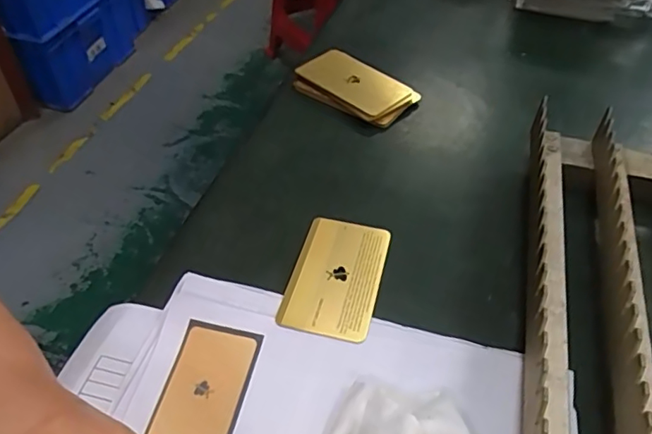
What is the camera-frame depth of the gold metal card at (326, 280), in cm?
31.6
